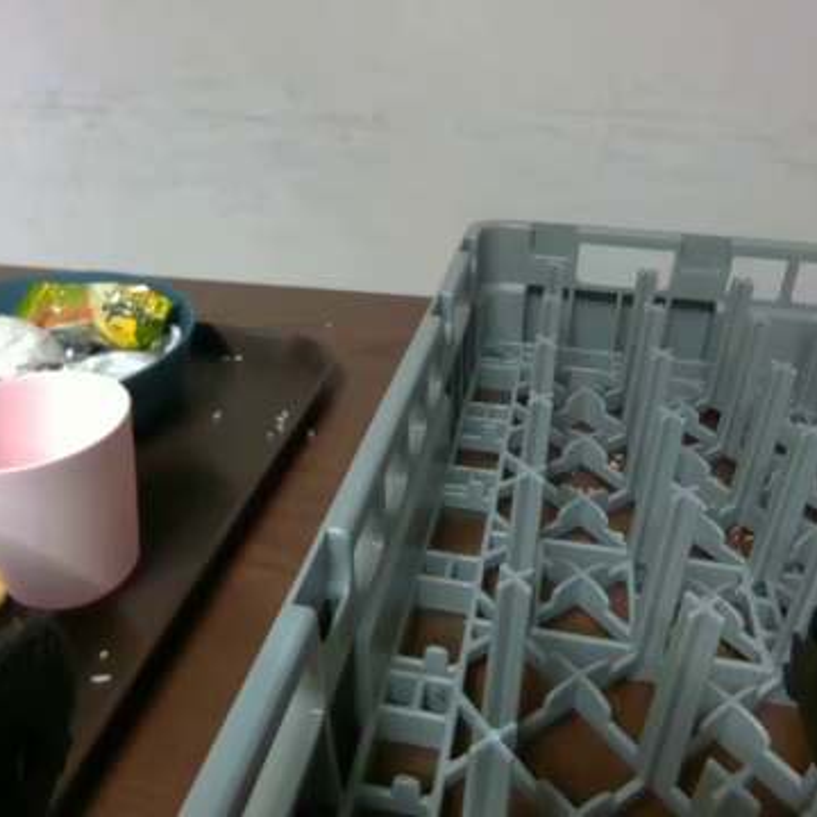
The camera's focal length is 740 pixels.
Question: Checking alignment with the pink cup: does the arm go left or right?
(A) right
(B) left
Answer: (B) left

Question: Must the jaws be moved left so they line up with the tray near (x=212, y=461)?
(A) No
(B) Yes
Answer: (B) Yes

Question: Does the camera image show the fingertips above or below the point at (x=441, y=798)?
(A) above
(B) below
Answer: (A) above

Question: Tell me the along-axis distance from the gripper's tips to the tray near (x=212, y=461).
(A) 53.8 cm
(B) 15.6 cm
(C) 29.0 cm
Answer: (C) 29.0 cm

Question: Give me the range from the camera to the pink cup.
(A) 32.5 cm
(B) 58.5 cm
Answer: (A) 32.5 cm

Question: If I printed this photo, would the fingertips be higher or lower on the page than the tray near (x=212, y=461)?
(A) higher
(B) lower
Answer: (B) lower

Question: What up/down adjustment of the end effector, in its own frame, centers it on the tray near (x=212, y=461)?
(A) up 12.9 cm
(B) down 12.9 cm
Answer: (B) down 12.9 cm

